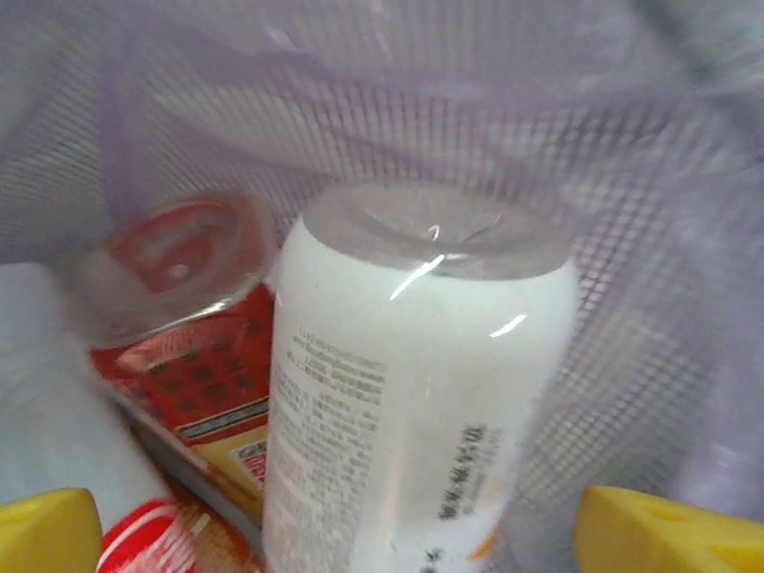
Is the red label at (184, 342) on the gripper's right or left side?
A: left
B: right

A

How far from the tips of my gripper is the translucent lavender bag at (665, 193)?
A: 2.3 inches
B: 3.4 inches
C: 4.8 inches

B

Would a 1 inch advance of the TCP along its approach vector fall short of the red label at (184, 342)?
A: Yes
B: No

A

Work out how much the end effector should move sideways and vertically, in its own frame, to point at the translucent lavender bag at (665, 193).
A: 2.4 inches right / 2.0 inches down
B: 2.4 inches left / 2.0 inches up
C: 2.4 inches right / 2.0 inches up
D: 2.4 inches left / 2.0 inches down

C

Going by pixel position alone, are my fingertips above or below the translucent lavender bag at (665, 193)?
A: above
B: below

B

